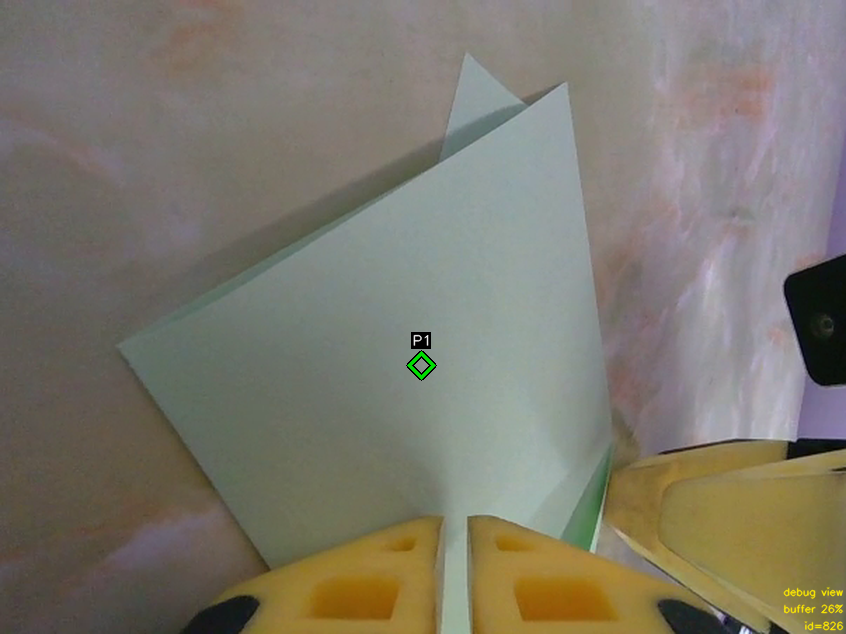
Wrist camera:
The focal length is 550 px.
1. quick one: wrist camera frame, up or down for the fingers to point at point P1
up
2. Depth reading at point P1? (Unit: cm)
9.3
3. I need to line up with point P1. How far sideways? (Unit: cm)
left 0.6
